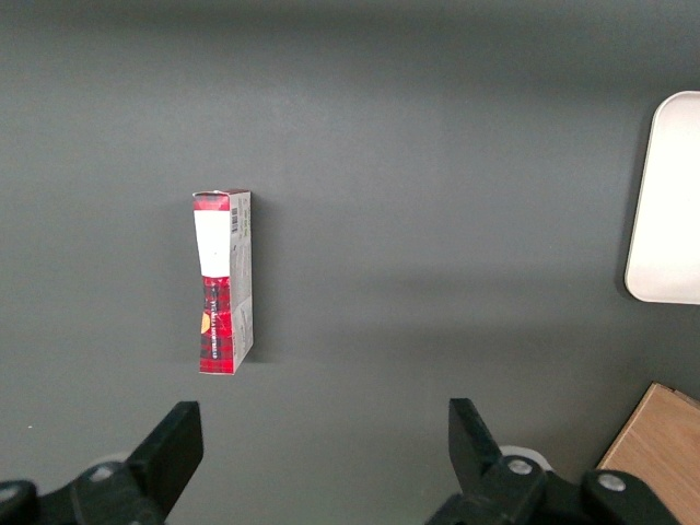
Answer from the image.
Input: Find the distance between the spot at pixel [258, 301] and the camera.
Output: Its depth is about 56.0 cm.
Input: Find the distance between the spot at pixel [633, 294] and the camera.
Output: Its depth is about 55.4 cm.
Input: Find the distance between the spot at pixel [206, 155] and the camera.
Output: Its depth is about 51.9 cm.
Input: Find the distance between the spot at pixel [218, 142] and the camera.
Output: Its depth is about 51.7 cm.
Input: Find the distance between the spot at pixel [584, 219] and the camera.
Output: Its depth is about 53.9 cm.
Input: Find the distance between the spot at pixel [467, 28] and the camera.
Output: Its depth is about 49.2 cm.
